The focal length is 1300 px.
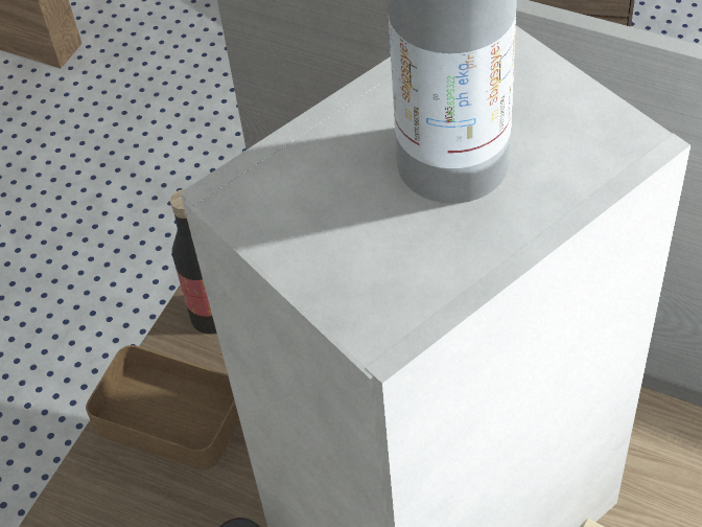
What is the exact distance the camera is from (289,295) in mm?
945

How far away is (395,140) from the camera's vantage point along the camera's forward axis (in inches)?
40.60

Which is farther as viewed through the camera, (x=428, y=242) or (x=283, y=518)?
(x=283, y=518)

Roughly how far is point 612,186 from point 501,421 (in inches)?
9.01

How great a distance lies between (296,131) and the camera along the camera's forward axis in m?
1.044

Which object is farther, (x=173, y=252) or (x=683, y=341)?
(x=683, y=341)

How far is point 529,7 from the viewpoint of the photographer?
1392mm

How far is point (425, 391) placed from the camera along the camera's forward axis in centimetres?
94.9

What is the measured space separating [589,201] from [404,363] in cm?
20.0

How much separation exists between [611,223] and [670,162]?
6.7 cm

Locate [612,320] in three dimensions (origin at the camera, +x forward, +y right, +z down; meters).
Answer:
(1.122, 0.227, 0.049)

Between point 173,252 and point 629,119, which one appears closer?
point 629,119

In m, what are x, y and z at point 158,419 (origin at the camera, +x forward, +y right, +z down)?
(1.592, -0.235, 0.190)

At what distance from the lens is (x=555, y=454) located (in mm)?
1232

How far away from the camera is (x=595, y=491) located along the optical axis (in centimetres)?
140.1

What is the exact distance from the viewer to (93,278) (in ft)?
9.280

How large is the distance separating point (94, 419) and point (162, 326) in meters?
0.174
